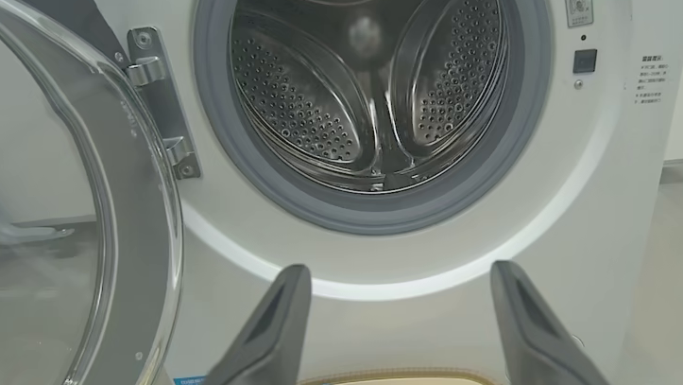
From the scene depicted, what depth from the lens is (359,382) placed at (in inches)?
20.63

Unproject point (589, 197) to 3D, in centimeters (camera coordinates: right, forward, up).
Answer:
(26.4, 46.6, -0.6)

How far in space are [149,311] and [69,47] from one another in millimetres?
178

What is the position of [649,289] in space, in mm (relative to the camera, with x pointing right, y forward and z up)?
(570, 784, -180)

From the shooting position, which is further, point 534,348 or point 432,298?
point 432,298

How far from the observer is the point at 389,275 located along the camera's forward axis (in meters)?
0.52

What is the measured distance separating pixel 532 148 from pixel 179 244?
0.35m

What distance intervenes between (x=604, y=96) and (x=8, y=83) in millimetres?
477

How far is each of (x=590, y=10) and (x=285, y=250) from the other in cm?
38.4

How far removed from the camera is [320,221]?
49.8 cm

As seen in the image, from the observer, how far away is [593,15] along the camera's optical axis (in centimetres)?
41.2

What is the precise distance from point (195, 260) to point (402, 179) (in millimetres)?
236

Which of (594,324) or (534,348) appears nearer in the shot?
(534,348)

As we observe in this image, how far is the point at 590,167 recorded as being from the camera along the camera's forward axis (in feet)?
1.50

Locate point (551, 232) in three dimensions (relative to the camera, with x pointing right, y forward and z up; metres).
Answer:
(0.229, 0.481, -0.044)

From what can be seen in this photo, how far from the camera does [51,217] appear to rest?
31.7 centimetres

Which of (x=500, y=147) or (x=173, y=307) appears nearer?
(x=173, y=307)

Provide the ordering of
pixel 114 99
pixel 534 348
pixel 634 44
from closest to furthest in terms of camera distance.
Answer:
pixel 534 348
pixel 114 99
pixel 634 44

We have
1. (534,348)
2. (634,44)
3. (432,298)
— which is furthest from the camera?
(432,298)

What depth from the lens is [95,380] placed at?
314 mm

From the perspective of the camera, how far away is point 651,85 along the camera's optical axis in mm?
418

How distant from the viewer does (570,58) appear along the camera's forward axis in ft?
1.40

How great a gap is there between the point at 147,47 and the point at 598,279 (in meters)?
0.53
